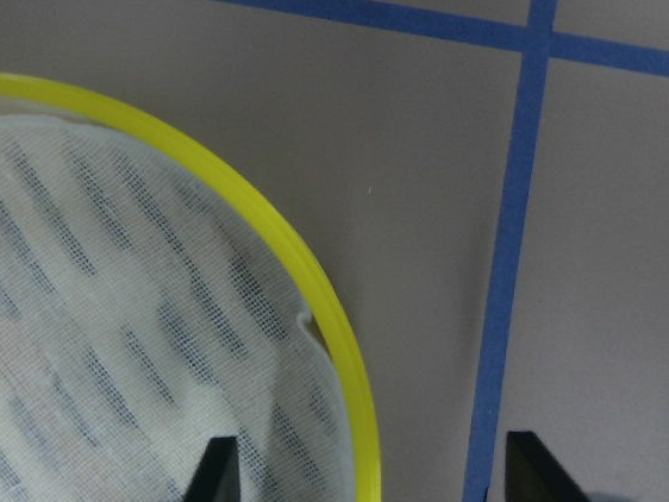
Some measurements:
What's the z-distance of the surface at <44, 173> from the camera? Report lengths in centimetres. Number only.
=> 17.5
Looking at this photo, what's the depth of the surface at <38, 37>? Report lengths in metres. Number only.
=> 0.200
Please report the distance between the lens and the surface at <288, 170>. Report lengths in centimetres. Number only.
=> 20.2
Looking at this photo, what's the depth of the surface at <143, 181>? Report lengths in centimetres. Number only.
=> 17.6
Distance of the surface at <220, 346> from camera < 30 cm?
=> Yep.
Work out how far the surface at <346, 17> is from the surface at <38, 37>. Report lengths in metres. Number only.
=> 0.113
